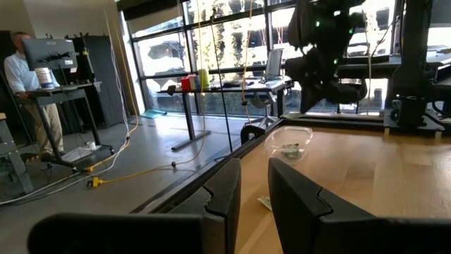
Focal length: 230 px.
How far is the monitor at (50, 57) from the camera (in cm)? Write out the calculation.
Physical span ≈ 30.8 cm
Edges: (49, 38), (51, 69)
Span in the image = sqrt((51 - 49)^2 + (69 - 38)^2) = 31 px
Depth = focal length * physical span / span in the image = 230 * 30.8 / 31 = 228.5 cm
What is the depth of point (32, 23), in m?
3.385
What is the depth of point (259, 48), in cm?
320.3
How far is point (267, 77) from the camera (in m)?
2.784
